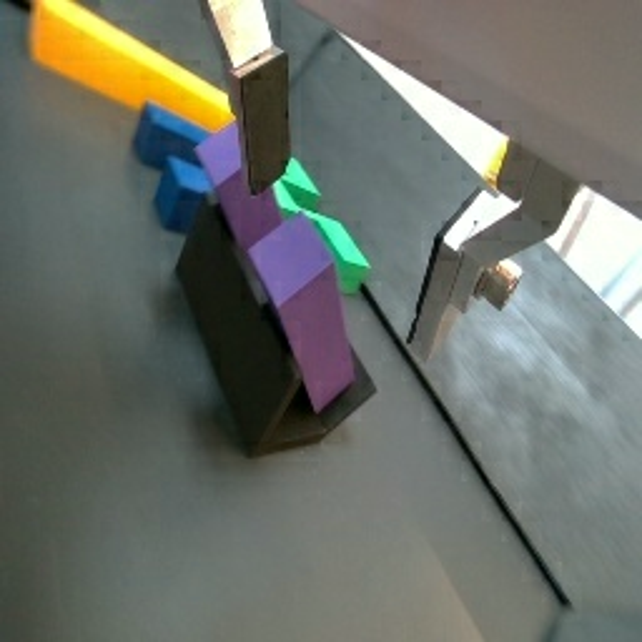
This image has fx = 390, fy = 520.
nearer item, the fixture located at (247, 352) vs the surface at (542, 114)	surface at (542, 114)
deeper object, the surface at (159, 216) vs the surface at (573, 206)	surface at (573, 206)
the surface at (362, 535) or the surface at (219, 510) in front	surface at (219, 510)
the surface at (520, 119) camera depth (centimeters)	6
